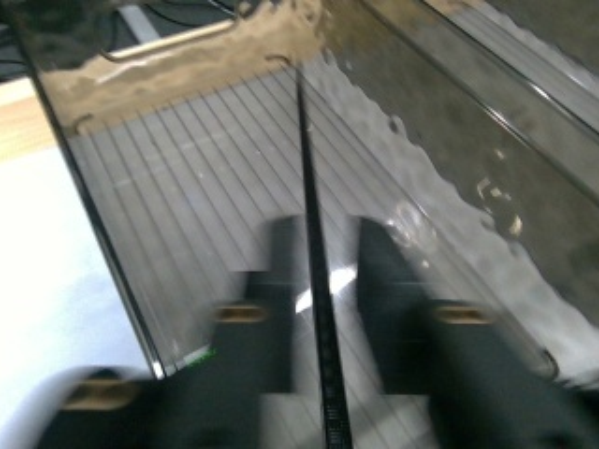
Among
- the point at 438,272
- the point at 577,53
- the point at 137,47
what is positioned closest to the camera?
the point at 438,272

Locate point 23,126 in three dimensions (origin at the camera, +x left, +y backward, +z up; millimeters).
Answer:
(160, -230, 57)

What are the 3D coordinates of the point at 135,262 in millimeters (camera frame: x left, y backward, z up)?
(81, -198, -19)

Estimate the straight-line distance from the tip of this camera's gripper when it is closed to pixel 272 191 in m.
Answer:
0.12

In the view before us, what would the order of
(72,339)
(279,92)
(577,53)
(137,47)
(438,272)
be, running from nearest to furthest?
(72,339), (438,272), (137,47), (279,92), (577,53)

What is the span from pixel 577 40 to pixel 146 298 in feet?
1.10

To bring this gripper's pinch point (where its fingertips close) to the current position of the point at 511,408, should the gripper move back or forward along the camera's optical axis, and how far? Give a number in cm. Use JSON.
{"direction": "back", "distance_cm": 6.4}

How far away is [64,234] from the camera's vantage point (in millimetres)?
204

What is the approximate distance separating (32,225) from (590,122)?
35.1 cm

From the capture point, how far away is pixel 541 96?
0.953ft

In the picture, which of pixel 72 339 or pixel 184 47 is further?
pixel 184 47

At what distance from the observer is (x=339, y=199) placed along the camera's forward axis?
228 mm

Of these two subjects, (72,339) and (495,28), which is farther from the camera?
(495,28)

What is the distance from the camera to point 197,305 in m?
0.19

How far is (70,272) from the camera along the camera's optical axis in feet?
0.64

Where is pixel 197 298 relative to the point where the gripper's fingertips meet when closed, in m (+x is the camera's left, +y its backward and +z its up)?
(0.056, -0.078, -0.028)

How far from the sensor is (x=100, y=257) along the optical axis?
200 mm

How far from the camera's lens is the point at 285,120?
0.26 metres

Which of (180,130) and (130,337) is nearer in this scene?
(130,337)

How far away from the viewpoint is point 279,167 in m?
0.24

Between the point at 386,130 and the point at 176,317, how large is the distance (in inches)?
5.99

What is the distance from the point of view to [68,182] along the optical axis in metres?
0.22

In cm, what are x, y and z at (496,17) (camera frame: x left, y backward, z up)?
(-16.2, -33.5, 17.0)

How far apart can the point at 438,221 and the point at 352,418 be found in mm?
113

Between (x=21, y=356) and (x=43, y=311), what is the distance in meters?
0.02

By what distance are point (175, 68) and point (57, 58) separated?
68mm

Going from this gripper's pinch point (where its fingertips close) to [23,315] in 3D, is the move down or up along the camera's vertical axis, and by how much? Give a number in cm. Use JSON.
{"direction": "down", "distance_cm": 3.4}
